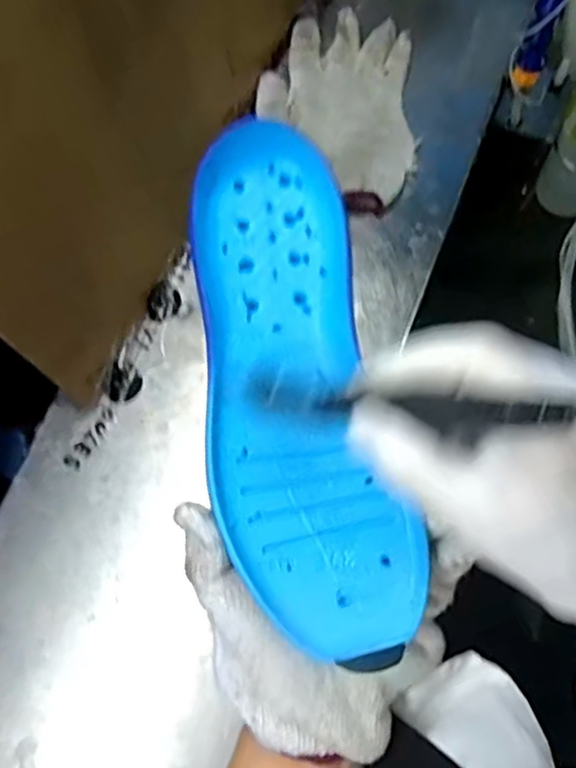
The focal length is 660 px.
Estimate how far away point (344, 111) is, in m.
0.574
